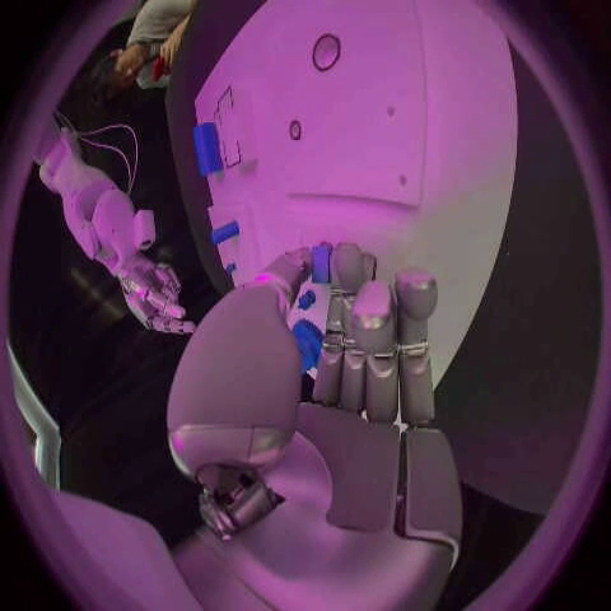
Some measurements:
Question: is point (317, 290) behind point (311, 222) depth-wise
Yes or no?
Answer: Yes

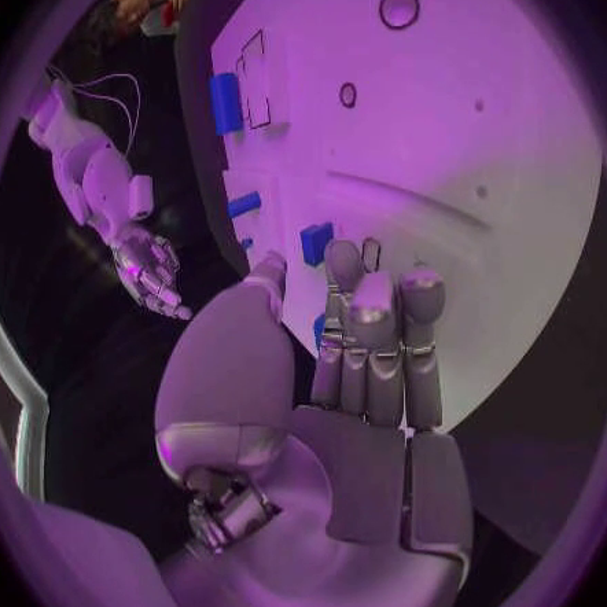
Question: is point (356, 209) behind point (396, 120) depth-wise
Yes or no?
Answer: Yes

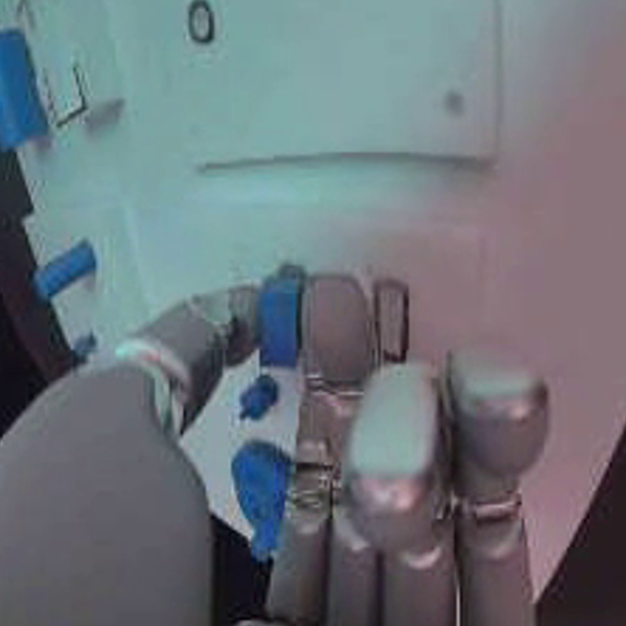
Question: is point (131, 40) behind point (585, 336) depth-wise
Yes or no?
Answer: Yes

